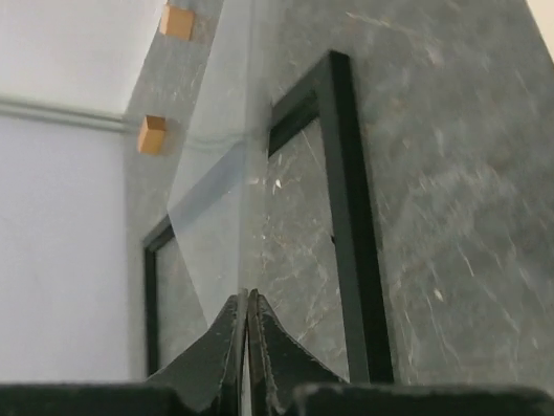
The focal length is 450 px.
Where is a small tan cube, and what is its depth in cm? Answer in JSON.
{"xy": [153, 130], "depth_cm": 58.8}
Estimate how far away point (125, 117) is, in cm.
85.0
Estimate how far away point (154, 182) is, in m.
0.64
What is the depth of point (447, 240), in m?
0.20
